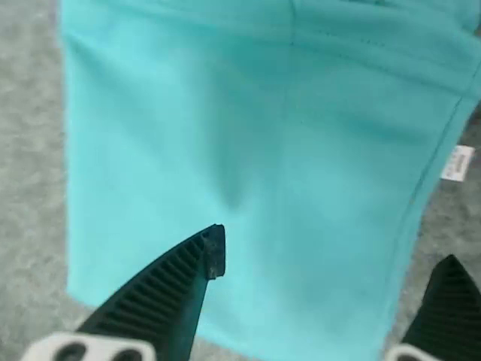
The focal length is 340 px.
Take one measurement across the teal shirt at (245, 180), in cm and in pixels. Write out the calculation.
True size ≈ 16.9 cm
Endpoints: (68, 180), (437, 180)
Apparent size = 437 - 68 = 369 px
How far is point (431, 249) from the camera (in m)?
0.158
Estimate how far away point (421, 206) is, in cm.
14.6
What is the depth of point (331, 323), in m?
0.161
